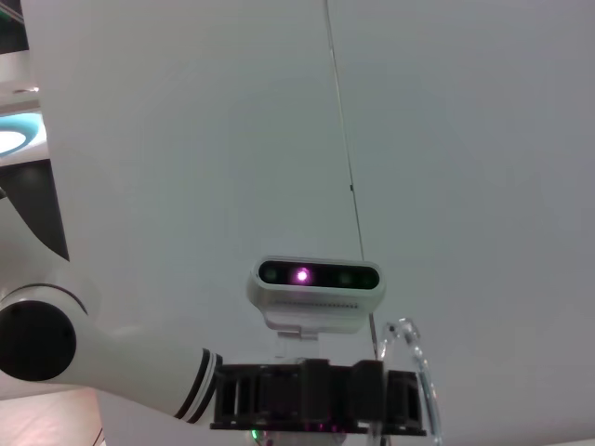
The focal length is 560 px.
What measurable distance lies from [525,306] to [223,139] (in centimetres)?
46.8

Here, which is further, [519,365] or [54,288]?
[519,365]

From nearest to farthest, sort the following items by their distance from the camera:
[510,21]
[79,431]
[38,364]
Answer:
[38,364] < [510,21] < [79,431]

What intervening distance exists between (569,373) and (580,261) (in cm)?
15.6

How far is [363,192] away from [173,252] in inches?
10.60

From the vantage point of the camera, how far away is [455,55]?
0.731 m

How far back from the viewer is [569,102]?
742 millimetres

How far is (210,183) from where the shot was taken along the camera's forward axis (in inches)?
29.73

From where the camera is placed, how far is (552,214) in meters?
0.762

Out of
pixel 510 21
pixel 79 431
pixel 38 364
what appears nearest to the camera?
pixel 38 364

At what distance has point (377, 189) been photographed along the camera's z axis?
756mm

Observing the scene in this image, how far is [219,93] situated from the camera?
73.8 centimetres

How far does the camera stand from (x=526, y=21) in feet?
2.375

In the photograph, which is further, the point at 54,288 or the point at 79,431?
the point at 79,431

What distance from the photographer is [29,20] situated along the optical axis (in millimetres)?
725

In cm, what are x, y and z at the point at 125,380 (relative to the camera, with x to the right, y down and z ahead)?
(-11.9, 10.4, 37.8)

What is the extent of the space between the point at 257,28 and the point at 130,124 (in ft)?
0.684

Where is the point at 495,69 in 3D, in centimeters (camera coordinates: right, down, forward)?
(24.9, -20.1, 73.4)

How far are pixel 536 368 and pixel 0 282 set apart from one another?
68.0 centimetres

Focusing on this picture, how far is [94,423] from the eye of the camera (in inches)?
140.04

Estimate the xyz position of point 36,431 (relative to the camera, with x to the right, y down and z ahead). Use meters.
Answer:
(-1.659, 1.289, 3.531)

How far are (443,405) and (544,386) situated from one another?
14.1 cm

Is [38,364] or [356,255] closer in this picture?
[38,364]
